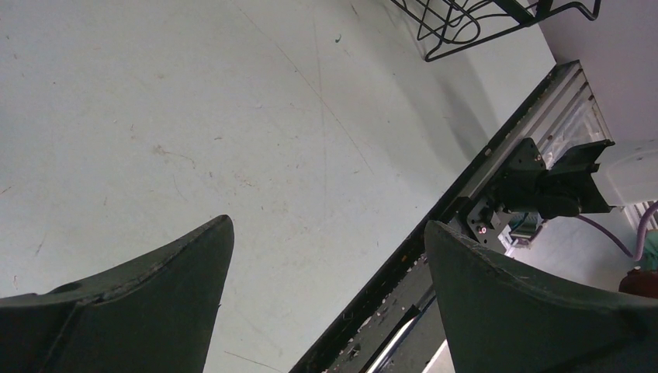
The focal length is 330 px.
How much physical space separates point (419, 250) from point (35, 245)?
0.41 meters

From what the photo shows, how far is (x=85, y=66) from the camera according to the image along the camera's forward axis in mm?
290

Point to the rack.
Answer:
(466, 31)

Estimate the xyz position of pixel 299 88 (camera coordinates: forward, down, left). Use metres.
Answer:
(0.377, -0.113, 0.036)

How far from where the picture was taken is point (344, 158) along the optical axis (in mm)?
402

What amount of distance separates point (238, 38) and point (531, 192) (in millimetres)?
417

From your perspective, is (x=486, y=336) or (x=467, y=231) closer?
(x=486, y=336)

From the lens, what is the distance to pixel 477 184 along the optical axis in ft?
1.64

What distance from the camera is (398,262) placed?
44.2cm

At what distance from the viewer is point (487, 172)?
509mm

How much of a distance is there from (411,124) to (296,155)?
6.70 inches

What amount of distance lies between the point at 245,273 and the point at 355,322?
0.15 m

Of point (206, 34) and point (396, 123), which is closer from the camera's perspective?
point (206, 34)

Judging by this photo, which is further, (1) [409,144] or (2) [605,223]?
(2) [605,223]

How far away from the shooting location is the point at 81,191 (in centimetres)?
28.7

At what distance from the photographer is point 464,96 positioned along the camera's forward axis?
19.29 inches

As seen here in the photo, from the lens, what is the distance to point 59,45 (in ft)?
0.92

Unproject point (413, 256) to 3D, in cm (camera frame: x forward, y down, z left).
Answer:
(44.8, 9.1, -11.1)
